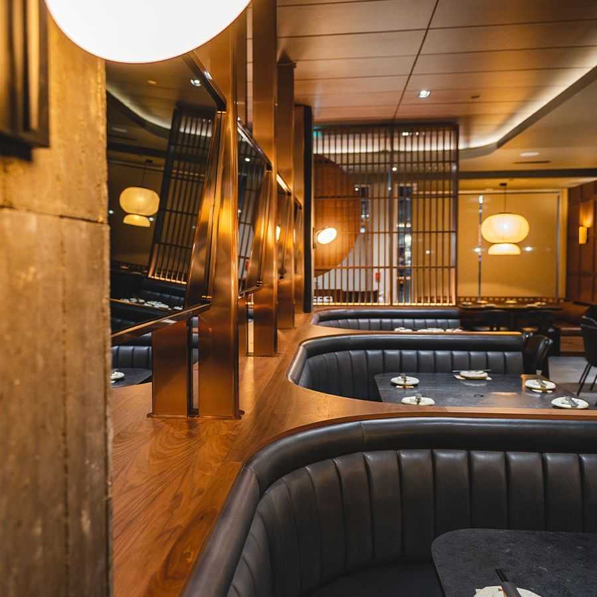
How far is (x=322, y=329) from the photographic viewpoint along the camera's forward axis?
193 inches

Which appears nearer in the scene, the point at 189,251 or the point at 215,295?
the point at 189,251

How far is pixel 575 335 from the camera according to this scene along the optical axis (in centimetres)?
972

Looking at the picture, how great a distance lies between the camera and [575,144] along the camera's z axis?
788 centimetres

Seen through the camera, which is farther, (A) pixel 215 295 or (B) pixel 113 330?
(A) pixel 215 295

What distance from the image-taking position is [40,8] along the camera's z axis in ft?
1.63

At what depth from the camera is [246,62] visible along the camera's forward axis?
481 centimetres

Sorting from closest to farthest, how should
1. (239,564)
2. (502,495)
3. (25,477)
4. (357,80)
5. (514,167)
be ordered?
(25,477)
(239,564)
(502,495)
(357,80)
(514,167)

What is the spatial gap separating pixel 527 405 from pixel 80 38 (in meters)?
2.83

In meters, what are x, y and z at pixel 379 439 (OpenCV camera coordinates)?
(0.29, 0.50, 2.00)

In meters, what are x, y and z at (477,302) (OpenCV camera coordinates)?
(3.30, 0.08, 10.33)

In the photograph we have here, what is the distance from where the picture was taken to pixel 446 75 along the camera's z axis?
5406 mm

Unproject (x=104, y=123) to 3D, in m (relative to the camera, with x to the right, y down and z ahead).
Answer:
(-0.22, -0.20, 0.64)

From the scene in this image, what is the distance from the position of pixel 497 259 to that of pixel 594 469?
35.6 feet

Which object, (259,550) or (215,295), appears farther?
(215,295)

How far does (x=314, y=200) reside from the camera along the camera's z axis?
7.48 meters

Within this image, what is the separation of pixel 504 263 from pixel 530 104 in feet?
20.4

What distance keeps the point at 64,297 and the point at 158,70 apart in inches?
33.3

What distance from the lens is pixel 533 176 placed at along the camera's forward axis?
1034cm

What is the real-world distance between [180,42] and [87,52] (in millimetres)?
152

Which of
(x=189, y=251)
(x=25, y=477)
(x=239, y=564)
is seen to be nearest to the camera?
(x=25, y=477)

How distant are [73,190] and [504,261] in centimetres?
1258

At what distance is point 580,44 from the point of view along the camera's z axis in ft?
15.1
